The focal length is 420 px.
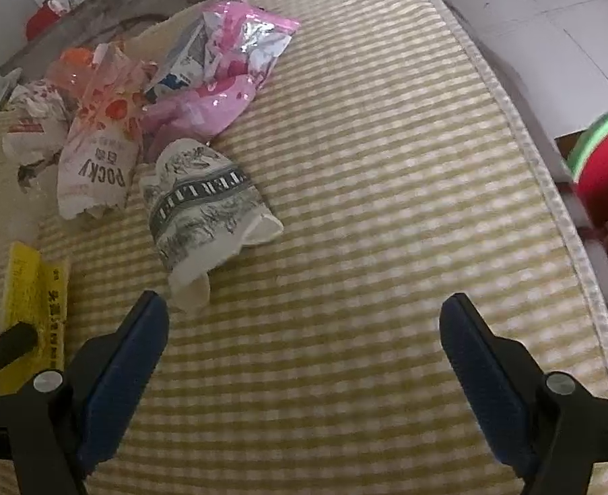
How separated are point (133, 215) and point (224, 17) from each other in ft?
0.54

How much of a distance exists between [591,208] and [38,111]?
0.50 m

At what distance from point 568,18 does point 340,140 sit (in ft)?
4.75

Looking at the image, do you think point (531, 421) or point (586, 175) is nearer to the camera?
point (531, 421)

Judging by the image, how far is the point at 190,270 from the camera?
0.20 meters

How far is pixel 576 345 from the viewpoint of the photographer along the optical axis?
148 mm

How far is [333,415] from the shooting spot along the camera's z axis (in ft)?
0.60

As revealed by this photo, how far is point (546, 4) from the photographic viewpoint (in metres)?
1.15

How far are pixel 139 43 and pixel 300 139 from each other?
0.984 feet

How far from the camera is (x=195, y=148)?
23.6 centimetres

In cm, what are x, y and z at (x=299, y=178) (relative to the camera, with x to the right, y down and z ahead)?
(-0.2, -4.1, 24.6)

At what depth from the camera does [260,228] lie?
21.8 centimetres

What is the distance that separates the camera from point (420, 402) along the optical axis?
0.556 feet

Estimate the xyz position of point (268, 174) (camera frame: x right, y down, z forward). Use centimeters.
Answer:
(-2.2, -4.6, 25.7)

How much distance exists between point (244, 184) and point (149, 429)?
0.16m

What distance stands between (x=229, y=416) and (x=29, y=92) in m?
0.27

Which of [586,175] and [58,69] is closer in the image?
[586,175]

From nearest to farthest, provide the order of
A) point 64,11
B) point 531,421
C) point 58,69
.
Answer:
point 531,421
point 58,69
point 64,11

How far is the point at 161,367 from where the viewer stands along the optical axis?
0.743ft

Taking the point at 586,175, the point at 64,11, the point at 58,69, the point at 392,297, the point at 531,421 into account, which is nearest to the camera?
the point at 531,421

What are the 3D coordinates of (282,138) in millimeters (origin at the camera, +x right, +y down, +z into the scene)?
(-14, -71, 266)

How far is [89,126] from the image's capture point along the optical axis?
292 millimetres

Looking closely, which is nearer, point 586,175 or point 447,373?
point 447,373
